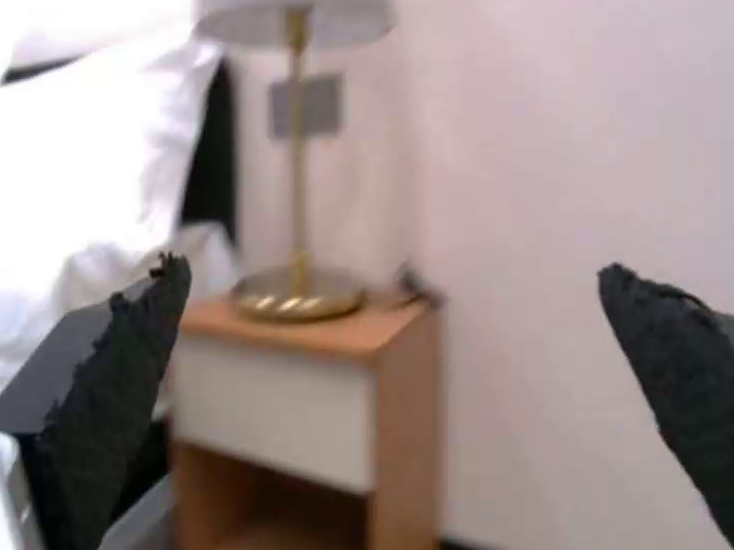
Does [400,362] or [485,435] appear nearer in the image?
[400,362]

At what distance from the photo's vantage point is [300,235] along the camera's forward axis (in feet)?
2.762

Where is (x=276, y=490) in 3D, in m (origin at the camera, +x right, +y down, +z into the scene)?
(-0.203, 0.361, 1.072)

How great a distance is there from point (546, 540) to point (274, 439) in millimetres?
550

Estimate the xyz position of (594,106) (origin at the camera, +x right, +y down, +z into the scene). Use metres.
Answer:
(0.377, -0.210, 0.817)

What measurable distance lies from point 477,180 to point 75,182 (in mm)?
738

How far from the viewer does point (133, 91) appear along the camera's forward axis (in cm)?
95.8

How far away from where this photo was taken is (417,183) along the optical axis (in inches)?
37.63

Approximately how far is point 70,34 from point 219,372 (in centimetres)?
100.3

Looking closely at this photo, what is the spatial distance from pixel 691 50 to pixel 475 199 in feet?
1.207

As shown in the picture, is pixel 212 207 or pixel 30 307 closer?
pixel 30 307

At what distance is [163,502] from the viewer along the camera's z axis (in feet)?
2.770

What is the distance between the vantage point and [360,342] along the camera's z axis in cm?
68.0

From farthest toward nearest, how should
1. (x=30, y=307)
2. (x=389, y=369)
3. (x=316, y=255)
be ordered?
(x=316, y=255)
(x=389, y=369)
(x=30, y=307)

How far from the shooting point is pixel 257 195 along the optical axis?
110.6 centimetres

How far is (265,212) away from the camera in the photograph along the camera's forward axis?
110.4cm

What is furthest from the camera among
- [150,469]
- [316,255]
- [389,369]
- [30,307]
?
[316,255]

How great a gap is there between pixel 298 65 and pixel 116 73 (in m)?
0.435

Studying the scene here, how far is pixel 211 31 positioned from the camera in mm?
775

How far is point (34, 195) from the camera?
861mm

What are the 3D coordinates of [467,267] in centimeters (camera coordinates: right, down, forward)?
(19.0, -1.0, 93.2)

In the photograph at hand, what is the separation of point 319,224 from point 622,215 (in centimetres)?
57.8
